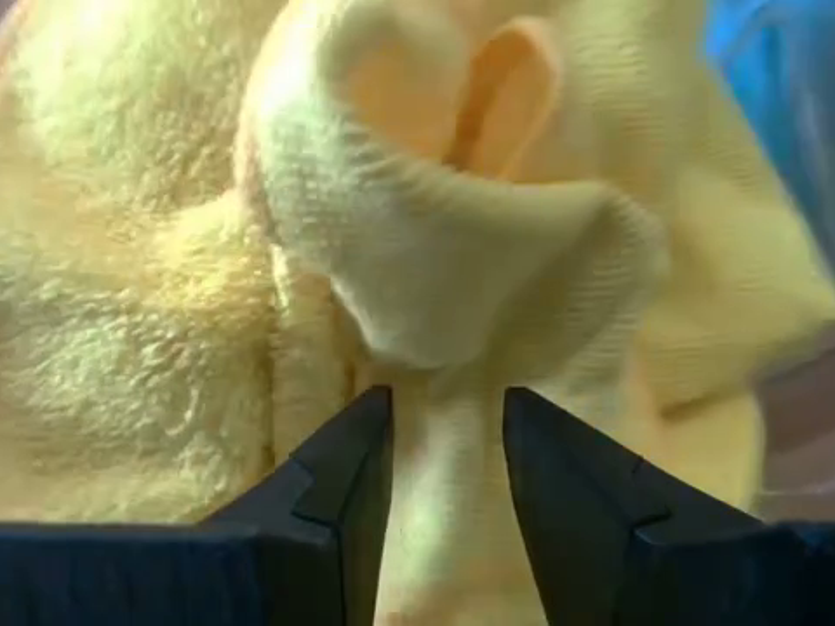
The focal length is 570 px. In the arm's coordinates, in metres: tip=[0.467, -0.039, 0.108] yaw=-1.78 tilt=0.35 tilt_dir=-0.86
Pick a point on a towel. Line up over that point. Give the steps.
Towel: pixel (204, 228)
Spot straight below the gripper: (448, 410)
Error right in the image ~ -0.047 m
Error up in the image ~ 0.037 m
Image right, in the arm's axes = (cos(yaw), sin(yaw)) = (cos(-1.78), sin(-1.78)) = (-0.208, -0.978)
Image up, in the arm's axes = (-sin(yaw), cos(yaw)) = (0.978, -0.208)
Move = error right * image right + error up * image up = -0.047 * (-0.208, -0.978) + 0.037 * (0.978, -0.208) = (0.046, 0.038) m
New position = tip + move = (0.467, -0.039) + (0.046, 0.038) = (0.513, -0.001) m
Length of the move = sqrt(0.046**2 + 0.038**2) = 0.060 m
Already lined up (within 0.02 m)? 0.060 >= 0.02, so no
